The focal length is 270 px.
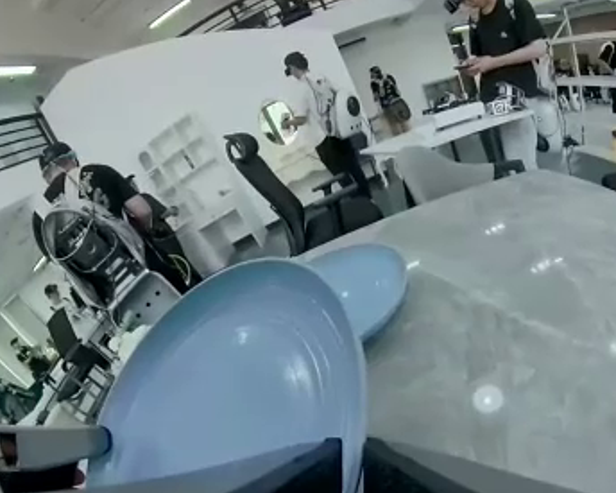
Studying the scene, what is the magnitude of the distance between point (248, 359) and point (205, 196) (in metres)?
3.902

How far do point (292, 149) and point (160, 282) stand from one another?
2.863 meters

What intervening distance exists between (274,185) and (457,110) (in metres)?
1.054

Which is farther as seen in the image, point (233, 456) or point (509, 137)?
point (509, 137)

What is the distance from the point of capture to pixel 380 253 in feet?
1.470

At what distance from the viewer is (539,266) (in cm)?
27.1

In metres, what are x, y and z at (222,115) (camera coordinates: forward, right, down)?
(3.429, -1.096, -1.682)

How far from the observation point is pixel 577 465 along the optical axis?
0.091 metres

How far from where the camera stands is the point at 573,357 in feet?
0.521

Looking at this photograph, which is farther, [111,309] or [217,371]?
[111,309]

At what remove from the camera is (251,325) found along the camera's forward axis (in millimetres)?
190

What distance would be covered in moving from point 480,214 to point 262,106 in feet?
11.683

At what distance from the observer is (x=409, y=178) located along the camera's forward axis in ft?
2.637

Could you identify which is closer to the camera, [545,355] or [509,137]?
[545,355]

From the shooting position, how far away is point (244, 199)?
12.392 feet

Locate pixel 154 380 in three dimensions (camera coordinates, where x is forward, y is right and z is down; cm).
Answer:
(19.9, -13.3, 10.6)

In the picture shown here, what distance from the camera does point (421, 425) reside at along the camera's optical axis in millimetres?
190
